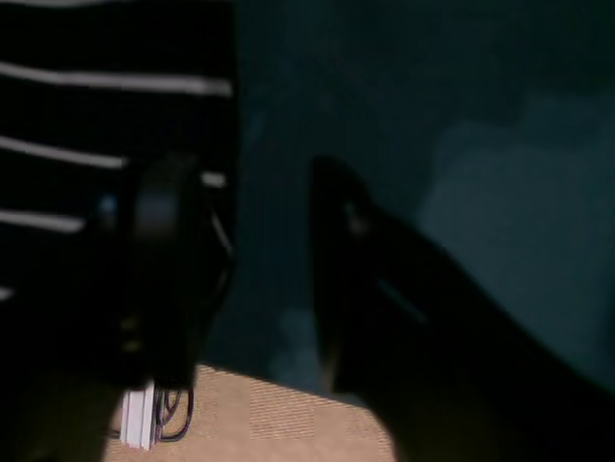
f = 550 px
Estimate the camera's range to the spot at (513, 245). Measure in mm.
Its depth is about 196 millimeters.

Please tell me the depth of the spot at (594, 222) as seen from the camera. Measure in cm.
It's roughly 19.3 centimeters from the lens.

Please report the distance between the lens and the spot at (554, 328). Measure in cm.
Maybe 19.6 centimeters.

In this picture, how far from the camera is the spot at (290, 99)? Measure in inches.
It's 8.0 inches away.

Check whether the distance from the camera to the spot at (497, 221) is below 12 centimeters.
No.

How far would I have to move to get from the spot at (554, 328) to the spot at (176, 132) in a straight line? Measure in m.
About 0.152 meters apart.

